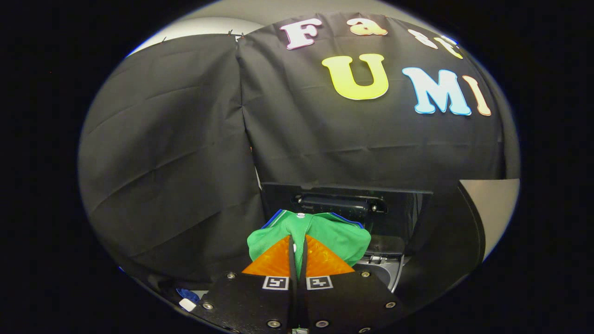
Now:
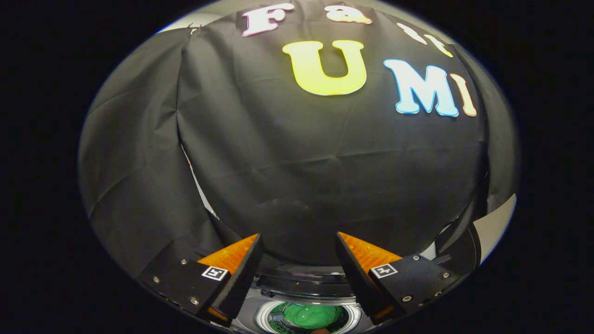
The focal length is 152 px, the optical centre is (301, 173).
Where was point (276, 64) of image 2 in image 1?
[319, 75]
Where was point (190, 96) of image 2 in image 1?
[253, 96]
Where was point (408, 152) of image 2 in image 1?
[427, 147]
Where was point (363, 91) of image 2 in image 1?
[387, 96]
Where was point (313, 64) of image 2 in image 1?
[346, 75]
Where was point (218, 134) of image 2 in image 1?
[277, 127]
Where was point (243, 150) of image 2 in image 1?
[296, 139]
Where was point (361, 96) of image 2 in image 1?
[385, 100]
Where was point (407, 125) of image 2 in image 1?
[425, 123]
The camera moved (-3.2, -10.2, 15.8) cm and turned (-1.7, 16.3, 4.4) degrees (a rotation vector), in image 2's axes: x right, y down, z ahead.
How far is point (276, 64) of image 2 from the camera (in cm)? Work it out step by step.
Same point in image 1: (319, 75)
Lens distortion: too large to triangulate
Depth by eye: about 43.0 cm
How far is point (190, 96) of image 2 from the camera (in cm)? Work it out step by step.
Same point in image 1: (253, 96)
Lens distortion: too large to triangulate
Depth by eye: about 39.3 cm
